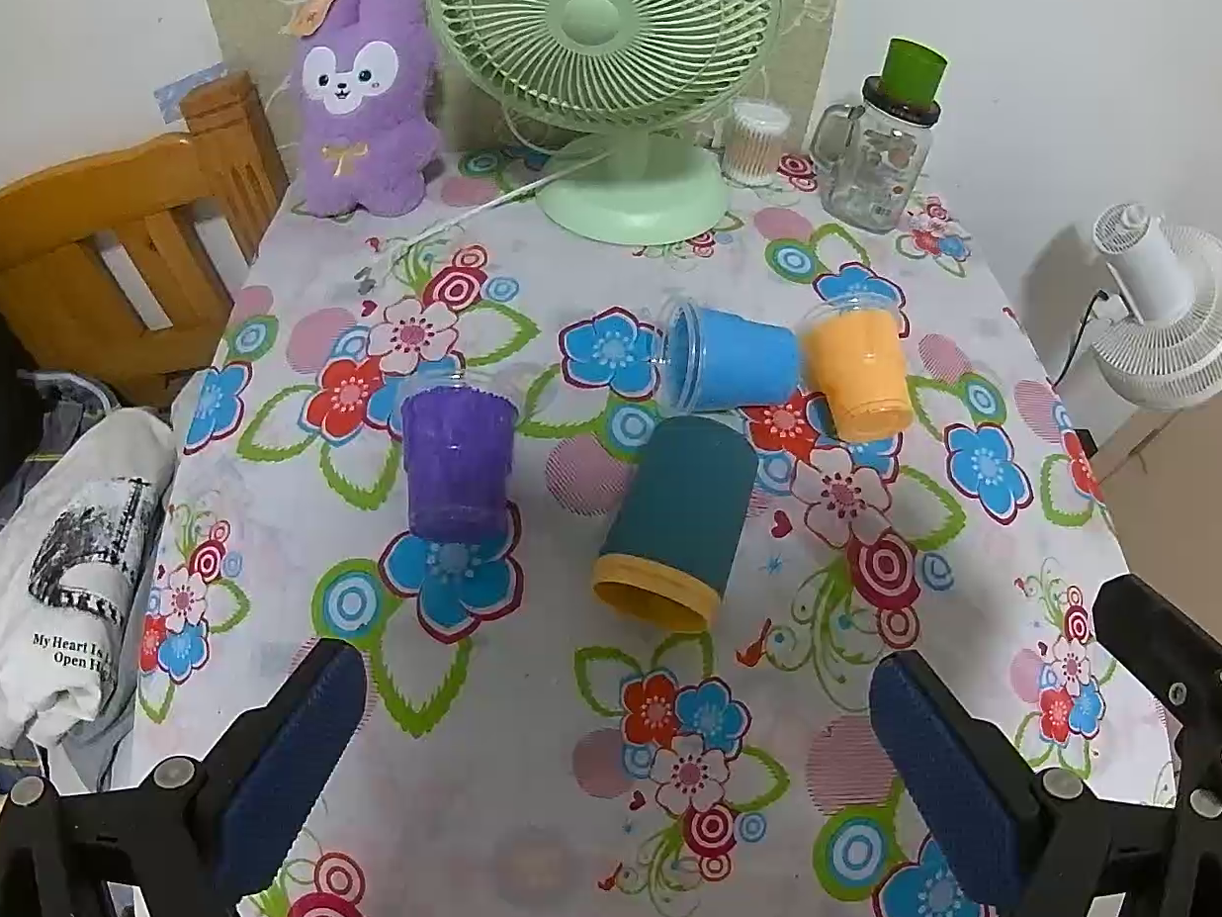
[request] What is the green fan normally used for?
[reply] It is used to blow air and keep people cool.
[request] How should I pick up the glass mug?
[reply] Grip it firmly but gently around the body or handle, since glass can break.
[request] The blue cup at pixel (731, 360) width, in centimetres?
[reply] 5.8 cm
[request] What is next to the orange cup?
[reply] The light blue cup lies right next to the orange cup, on its left.
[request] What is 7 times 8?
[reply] Seven times eight is 56.
